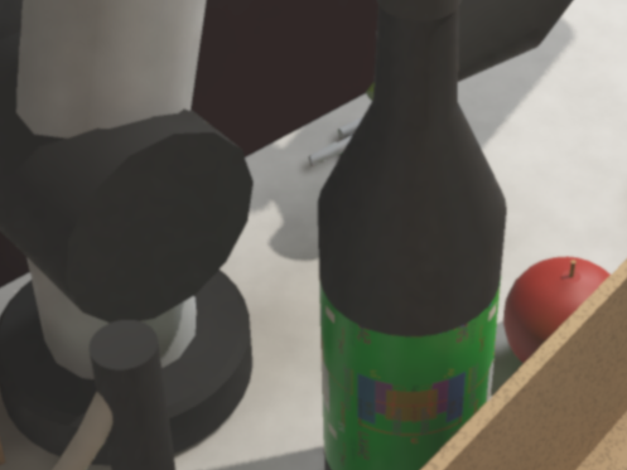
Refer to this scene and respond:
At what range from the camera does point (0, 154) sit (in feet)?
2.074

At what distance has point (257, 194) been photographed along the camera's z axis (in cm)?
86.1

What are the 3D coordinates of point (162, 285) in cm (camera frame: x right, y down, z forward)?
(-6.8, 2.3, 65.3)

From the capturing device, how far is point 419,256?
0.539 metres

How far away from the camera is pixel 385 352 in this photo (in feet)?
1.883

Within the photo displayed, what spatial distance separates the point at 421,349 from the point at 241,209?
5.19 inches

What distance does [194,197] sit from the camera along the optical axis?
2.085 feet

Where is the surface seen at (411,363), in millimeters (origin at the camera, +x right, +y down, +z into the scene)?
(40, 52, 576)

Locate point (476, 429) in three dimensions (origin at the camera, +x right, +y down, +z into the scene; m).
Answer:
(0.065, 0.078, 0.568)

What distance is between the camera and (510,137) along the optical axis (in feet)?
2.941

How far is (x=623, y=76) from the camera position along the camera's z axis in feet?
3.093

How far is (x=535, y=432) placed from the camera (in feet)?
2.045

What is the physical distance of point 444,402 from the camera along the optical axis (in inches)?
23.47
